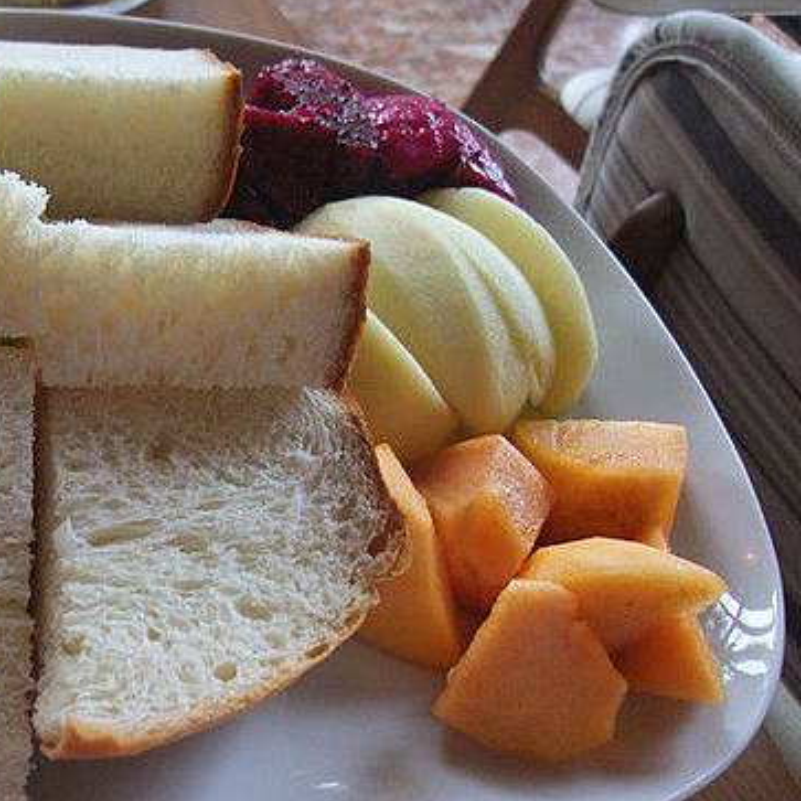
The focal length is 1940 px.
Q1. Let me know the depth of the spot at pixel (541, 746). In centimetres, please.
A1. 39.8 cm.

Q2. Let me know the depth of the peeled apple wedge @ (435, 305). In centimetres, please.
A2. 44.8 cm.

Q3. Let me know the depth of the spot at pixel (155, 179). In centimetres, please.
A3. 47.5 cm.

Q4. Let me know the depth of the background plate @ (369, 700). In centimetres, please.
A4. 41.0 cm.

Q5. Let me know the depth of the spot at pixel (643, 751). In centimetres, please.
A5. 40.3 cm.

Q6. Let me know the depth of the fruit garnish @ (347, 144). In centimetres, please.
A6. 48.9 cm.

